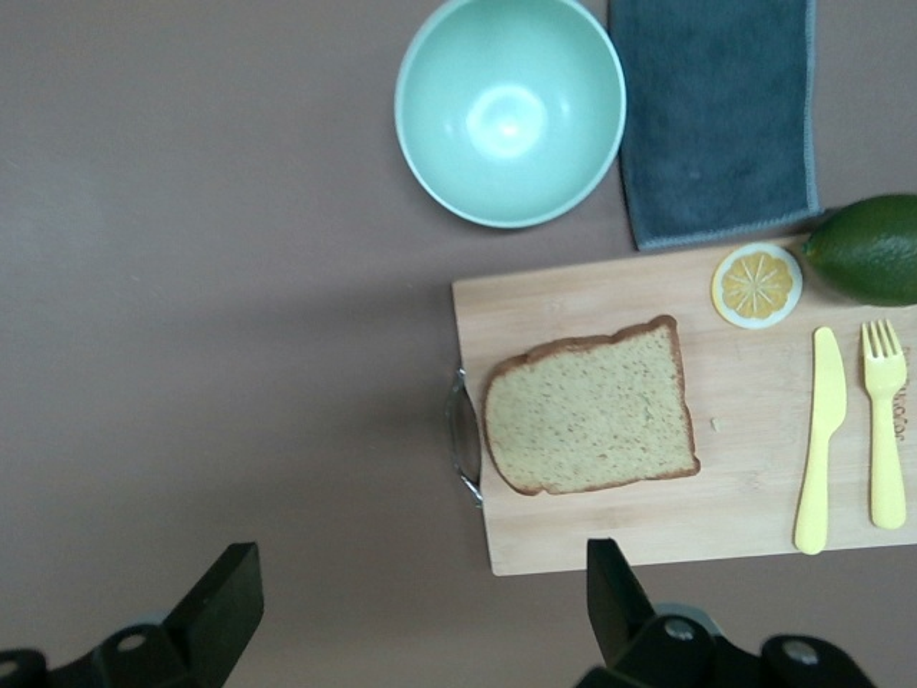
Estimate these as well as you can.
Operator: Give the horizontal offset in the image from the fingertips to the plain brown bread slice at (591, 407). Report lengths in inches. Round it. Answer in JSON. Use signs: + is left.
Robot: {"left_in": -4}
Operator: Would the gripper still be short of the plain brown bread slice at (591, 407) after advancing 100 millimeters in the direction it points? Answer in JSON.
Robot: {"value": true}
